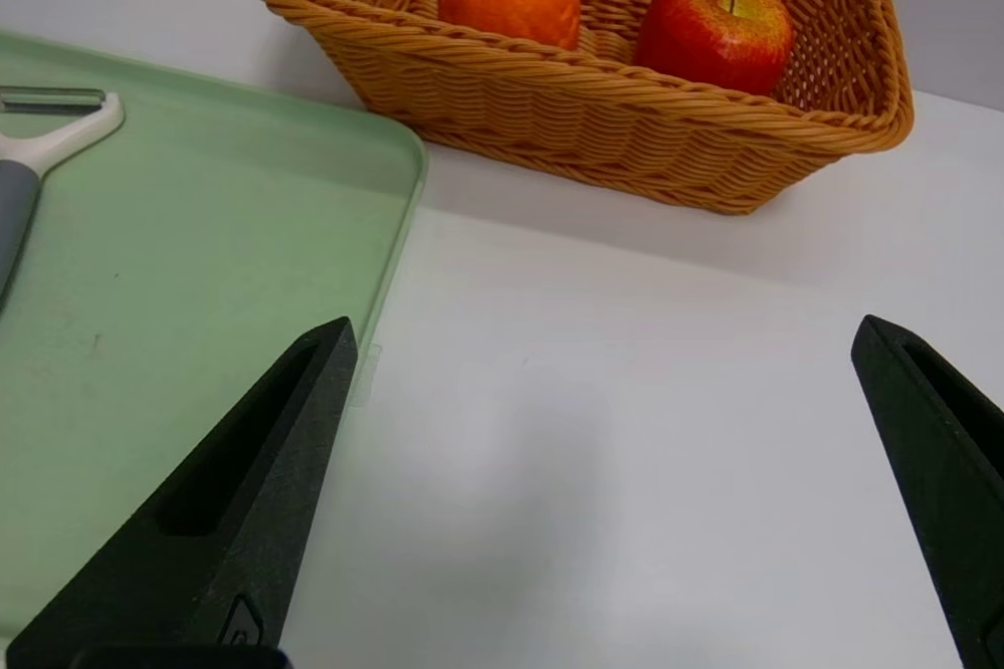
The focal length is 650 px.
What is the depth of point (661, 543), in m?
0.259
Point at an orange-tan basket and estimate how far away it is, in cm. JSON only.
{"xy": [574, 114], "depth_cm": 29.9}
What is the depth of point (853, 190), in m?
0.387
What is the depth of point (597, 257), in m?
0.329
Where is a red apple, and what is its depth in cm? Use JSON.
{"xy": [713, 41], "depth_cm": 30.9}
